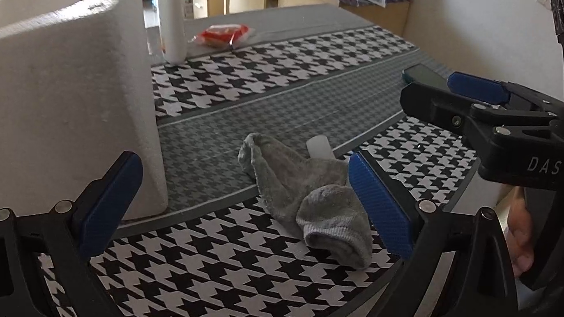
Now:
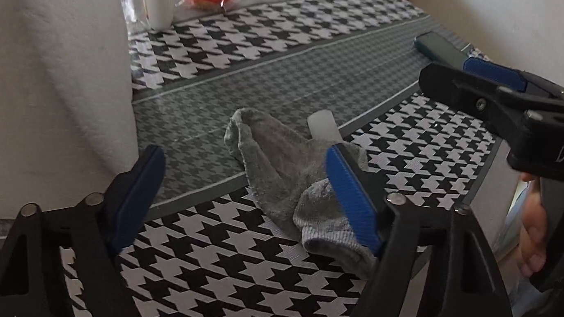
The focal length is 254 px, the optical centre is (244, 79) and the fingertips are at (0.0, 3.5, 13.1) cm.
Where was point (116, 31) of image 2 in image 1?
[141, 62]
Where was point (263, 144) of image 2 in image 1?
[271, 162]
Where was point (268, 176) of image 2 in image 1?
[275, 187]
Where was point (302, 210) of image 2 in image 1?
[304, 213]
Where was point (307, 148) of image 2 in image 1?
[306, 165]
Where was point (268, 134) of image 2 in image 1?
[274, 154]
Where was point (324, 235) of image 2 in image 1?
[322, 230]
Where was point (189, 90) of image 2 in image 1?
[205, 118]
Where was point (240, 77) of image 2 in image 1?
[249, 108]
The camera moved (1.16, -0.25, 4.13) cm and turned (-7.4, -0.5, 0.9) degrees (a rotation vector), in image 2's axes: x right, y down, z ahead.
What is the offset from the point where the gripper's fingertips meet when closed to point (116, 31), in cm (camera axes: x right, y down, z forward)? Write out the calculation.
Same point in image 1: (141, 62)
Lens distortion: too large to triangulate
Depth: about 17.9 cm
Right of the camera: about -10.1 cm
Down from the camera: about -3.8 cm
From the fingertips = (right, down, depth) - fingertips = (-10.1, -3.8, 17.9) - (0.0, 3.5, 13.1) = (-10.1, -7.3, 4.8) cm
Between the fingers? no
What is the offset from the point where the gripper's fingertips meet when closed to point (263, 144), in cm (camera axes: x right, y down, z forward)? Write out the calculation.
Same point in image 1: (271, 162)
Lens distortion: too large to triangulate
Depth: about 17.3 cm
Right of the camera = (x - centre x) * depth / focal length = (263 - 244) * 17.3 / 254 = 1.3 cm
Down from the camera = (y - centre y) * depth / focal length = (144 - 79) * 17.3 / 254 = 4.4 cm
From the fingertips = (right, down, depth) - fingertips = (1.3, 4.4, 17.3) - (0.0, 3.5, 13.1) = (1.3, 0.9, 4.2) cm
Between the fingers? no
